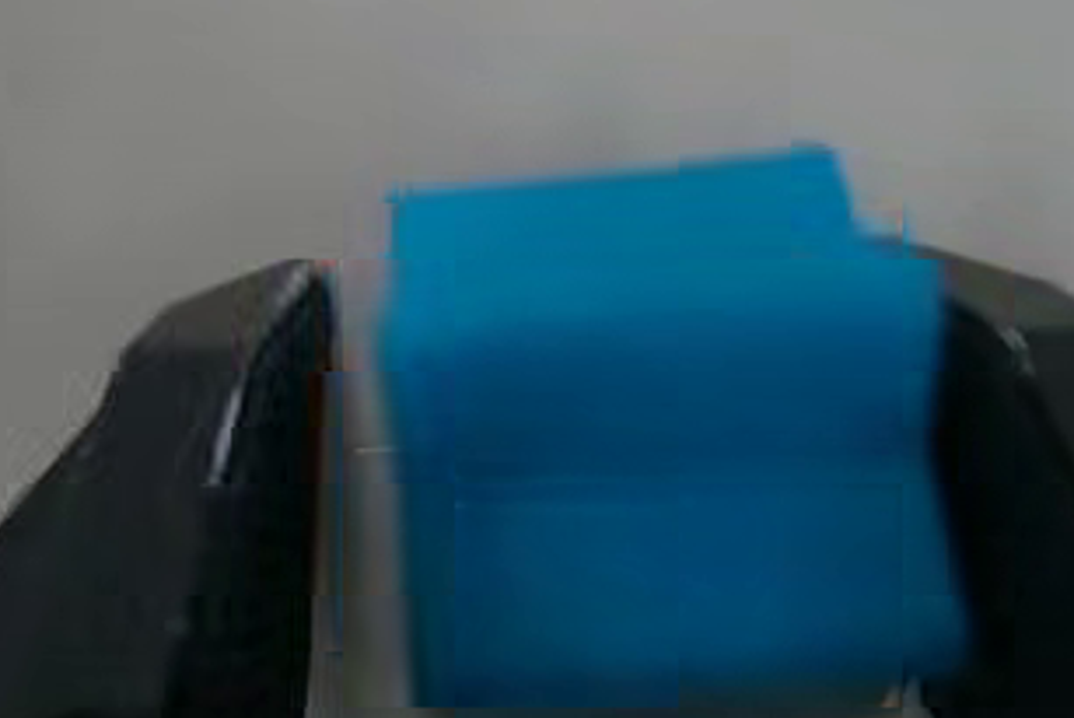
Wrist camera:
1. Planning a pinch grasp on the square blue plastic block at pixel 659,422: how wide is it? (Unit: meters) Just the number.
0.032
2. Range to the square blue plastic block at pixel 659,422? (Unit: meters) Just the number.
0.081
